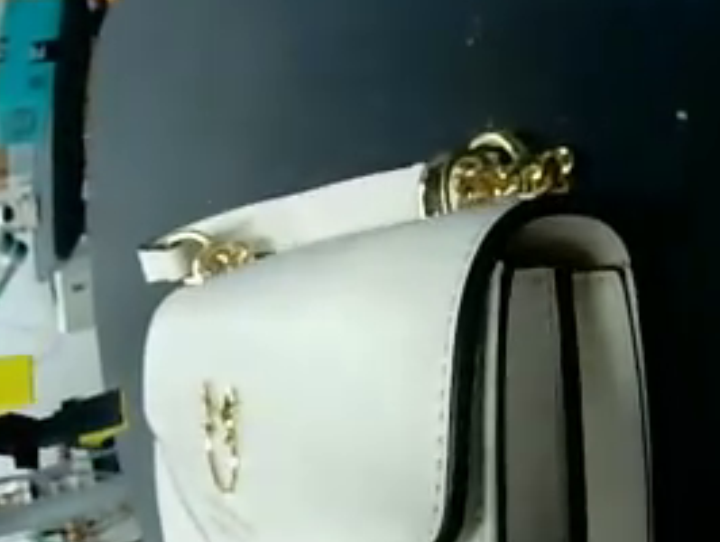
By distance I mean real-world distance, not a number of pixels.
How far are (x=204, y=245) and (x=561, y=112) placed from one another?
0.543 ft

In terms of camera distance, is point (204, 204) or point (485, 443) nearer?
point (485, 443)

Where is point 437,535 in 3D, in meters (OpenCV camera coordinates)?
(0.012, 0.042, 0.084)

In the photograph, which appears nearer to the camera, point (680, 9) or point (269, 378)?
point (680, 9)

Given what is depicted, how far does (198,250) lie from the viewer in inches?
9.53

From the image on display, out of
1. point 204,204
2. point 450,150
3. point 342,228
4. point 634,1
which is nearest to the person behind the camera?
point 634,1

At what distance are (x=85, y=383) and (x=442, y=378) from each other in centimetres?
327.2

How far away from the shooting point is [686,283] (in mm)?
98

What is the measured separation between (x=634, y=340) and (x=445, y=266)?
0.041 meters

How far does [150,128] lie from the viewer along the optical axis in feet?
1.346

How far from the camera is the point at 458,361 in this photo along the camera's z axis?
0.283 ft

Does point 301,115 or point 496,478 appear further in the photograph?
point 301,115

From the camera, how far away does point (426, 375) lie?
0.295 ft

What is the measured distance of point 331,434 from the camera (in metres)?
0.109

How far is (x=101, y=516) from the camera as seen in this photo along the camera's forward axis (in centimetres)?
170.6

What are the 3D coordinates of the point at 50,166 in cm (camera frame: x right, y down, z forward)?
(-73.7, -28.1, 121.6)

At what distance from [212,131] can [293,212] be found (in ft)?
0.381

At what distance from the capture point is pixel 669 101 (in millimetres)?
99

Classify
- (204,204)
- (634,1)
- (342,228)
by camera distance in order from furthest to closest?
(204,204)
(342,228)
(634,1)

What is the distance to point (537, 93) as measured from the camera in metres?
0.127

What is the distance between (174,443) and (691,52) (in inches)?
7.48

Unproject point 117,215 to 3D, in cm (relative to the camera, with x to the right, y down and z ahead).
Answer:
(-23.4, -6.2, 52.1)

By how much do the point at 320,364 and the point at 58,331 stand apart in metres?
3.173
